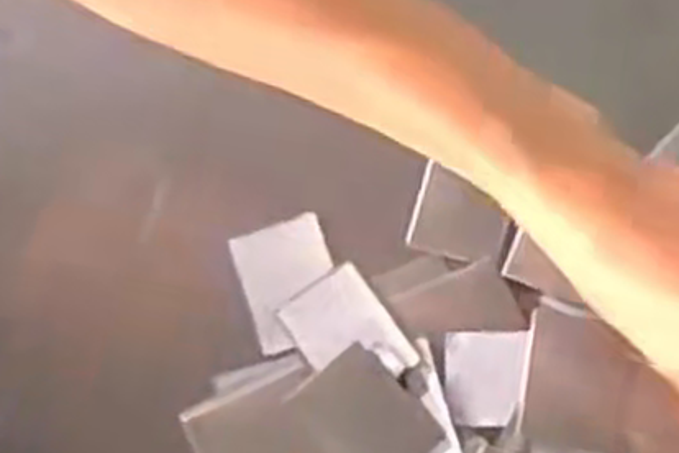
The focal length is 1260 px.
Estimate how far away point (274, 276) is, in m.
0.459
